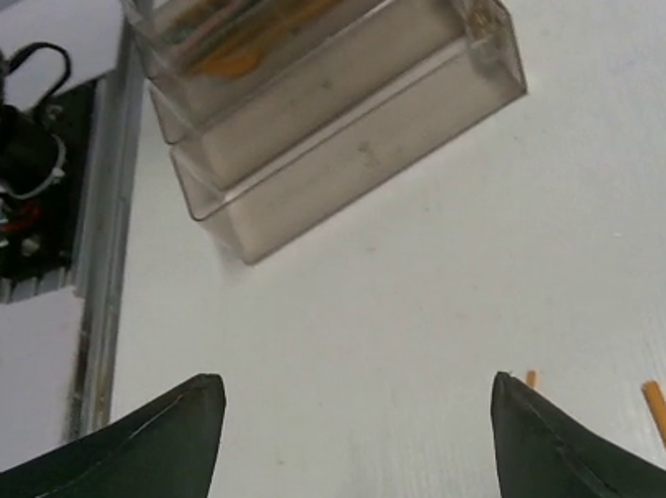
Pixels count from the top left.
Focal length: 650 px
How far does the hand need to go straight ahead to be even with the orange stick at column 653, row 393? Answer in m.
0.089
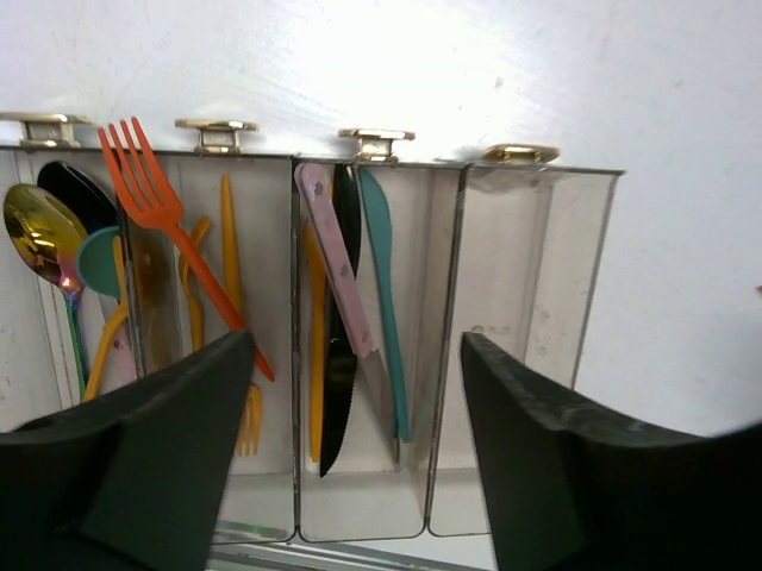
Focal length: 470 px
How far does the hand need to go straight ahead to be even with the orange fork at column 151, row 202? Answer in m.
0.077
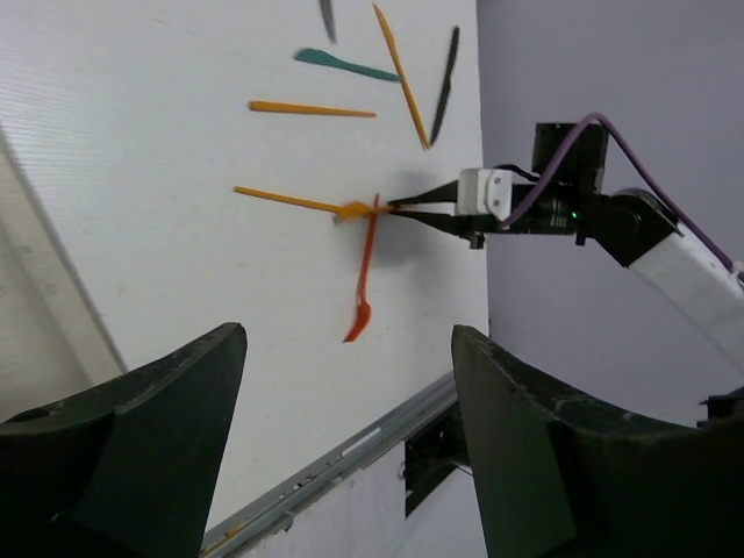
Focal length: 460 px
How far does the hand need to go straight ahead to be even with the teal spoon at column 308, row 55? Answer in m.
0.369
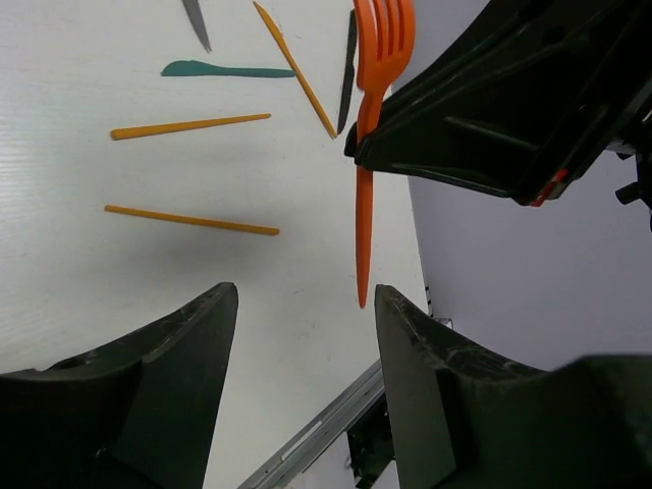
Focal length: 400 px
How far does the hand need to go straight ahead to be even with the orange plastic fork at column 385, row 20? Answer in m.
0.042
